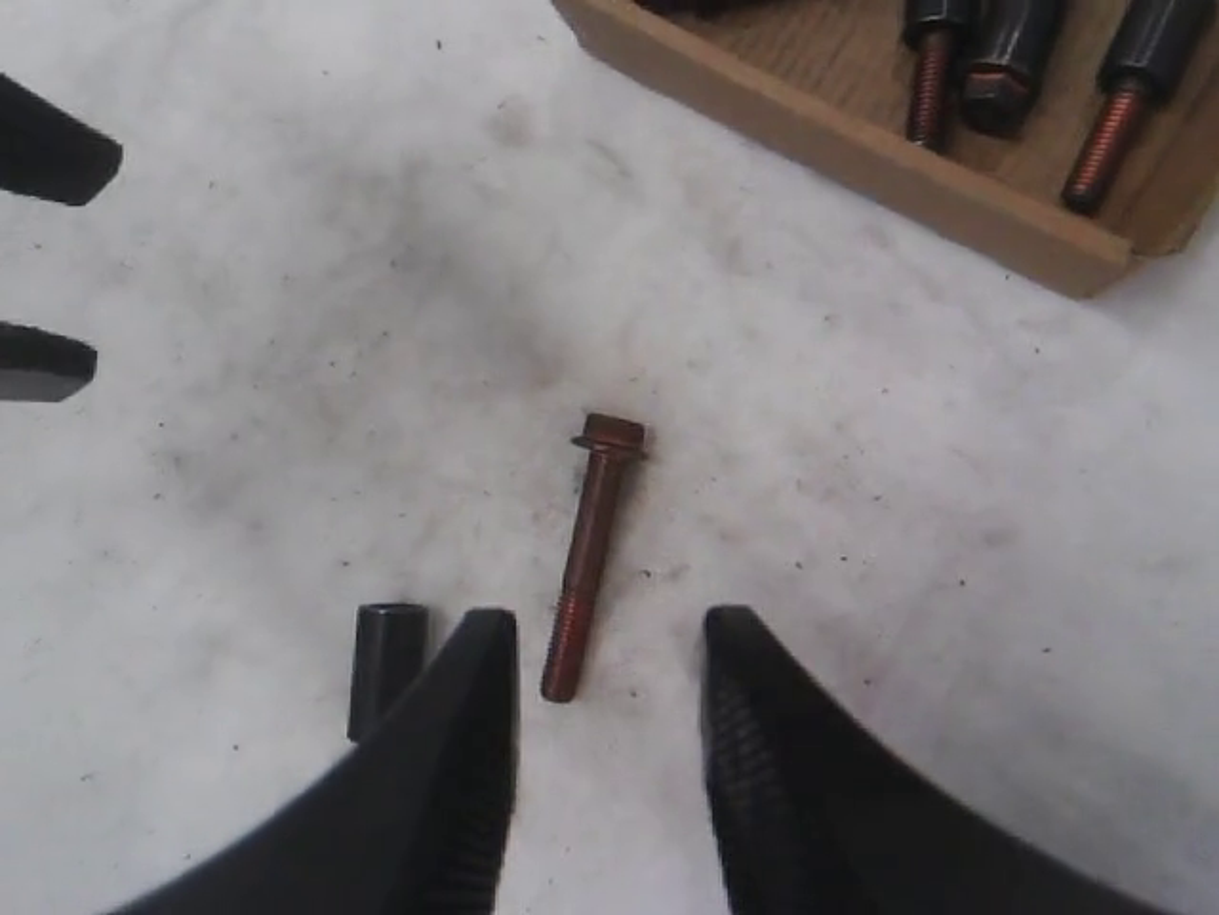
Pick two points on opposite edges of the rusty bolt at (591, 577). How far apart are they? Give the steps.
Real size ≈ 7.1 cm
Endpoints: (578, 688), (612, 415)
Size in the image = √((612 - 578)² + (688 - 415)²) = 275 px
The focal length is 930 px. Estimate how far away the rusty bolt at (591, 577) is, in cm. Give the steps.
Distance = focal length · real size / size in the image = 930 · 7.1 / 275 = 24.0 cm
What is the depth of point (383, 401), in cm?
26.1
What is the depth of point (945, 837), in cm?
7.0
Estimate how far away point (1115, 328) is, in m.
0.226
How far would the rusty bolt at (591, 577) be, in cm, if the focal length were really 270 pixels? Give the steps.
Distance = focal length · real size / size in the image = 270 · 7.1 / 275 = 7.0 cm
